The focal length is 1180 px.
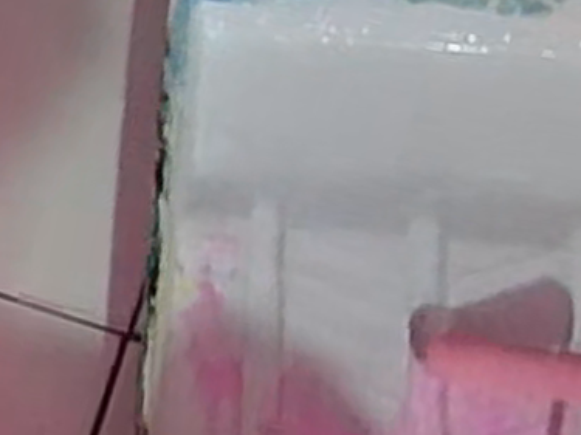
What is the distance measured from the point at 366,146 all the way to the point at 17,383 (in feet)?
0.75

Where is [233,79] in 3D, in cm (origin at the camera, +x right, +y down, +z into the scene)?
(-3.2, -7.6, 65.8)

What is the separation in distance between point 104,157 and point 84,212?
0.111ft

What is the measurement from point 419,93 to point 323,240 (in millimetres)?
104

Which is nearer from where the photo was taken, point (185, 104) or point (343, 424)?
point (343, 424)

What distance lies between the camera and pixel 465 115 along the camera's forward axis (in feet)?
2.21

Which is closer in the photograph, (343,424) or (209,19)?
(343,424)

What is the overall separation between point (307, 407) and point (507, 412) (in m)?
0.10

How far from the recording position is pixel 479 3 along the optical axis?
2.212 feet

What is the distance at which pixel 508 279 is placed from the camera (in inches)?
25.16

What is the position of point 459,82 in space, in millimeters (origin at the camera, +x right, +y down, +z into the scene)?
(92, -74, 679)

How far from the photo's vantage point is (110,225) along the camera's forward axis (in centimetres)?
64.9

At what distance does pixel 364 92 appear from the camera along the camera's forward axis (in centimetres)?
67.0

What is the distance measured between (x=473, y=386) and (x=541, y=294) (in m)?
0.07

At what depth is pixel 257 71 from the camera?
2.159ft

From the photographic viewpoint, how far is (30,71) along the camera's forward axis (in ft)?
2.19

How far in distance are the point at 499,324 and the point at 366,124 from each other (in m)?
0.13

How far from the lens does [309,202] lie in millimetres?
641

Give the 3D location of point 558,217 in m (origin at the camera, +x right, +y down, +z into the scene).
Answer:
(0.143, 0.001, 0.668)

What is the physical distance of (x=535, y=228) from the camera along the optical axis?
66.2 cm

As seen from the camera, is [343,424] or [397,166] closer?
[343,424]
